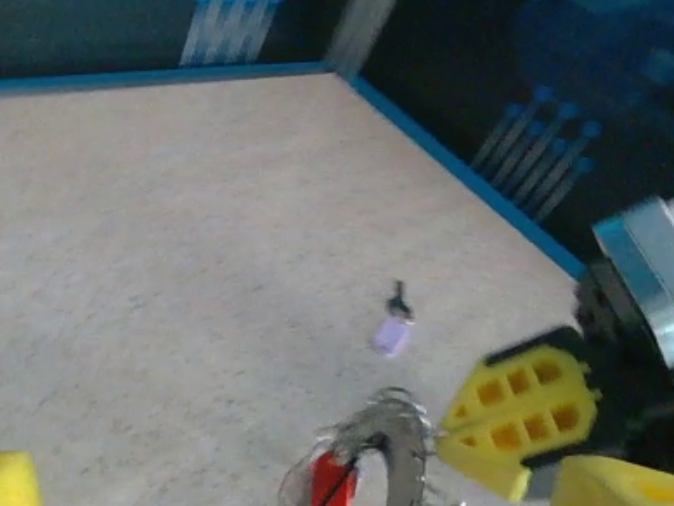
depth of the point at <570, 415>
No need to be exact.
Roughly 26 cm from the viewpoint.

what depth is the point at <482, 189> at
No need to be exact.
Close to 90 cm.

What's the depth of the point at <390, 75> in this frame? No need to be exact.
97 cm or so.

